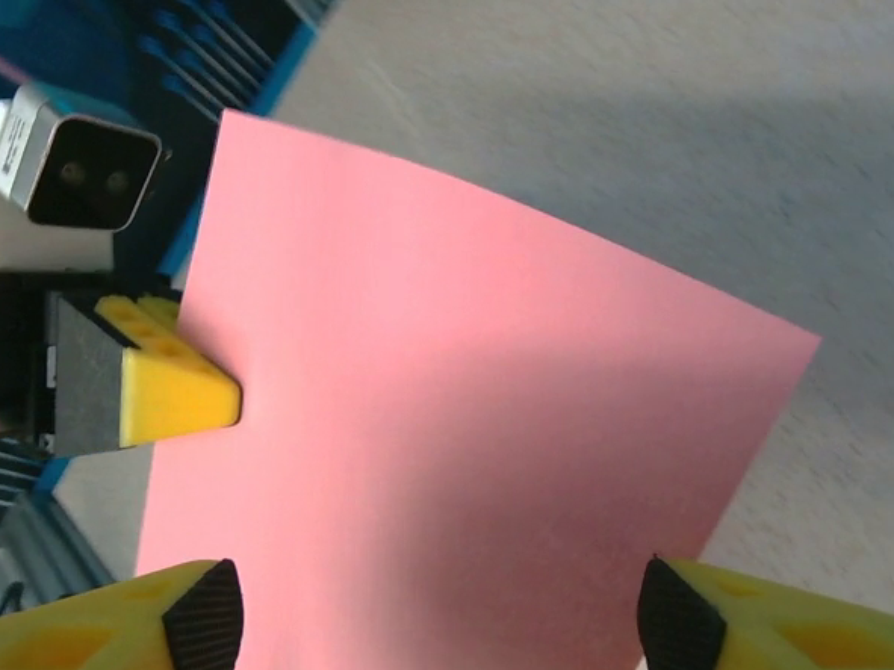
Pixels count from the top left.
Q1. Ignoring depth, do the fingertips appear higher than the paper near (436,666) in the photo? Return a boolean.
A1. True

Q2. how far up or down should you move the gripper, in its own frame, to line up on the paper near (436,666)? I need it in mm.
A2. Down by 62 mm

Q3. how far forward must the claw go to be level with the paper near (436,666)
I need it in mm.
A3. 33 mm

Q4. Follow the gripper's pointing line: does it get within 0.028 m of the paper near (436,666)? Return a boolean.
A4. False

